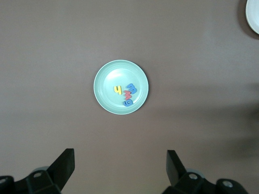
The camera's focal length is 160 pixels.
need width of the green plate seen at (109,81)
[cm]
My estimate is 20.1 centimetres.

